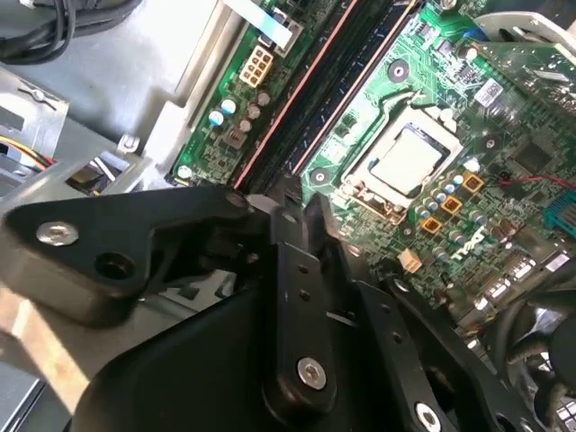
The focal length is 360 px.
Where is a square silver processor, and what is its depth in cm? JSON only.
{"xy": [412, 148], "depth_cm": 21.4}
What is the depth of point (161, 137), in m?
0.218
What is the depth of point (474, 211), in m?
0.240
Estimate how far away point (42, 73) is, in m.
0.210
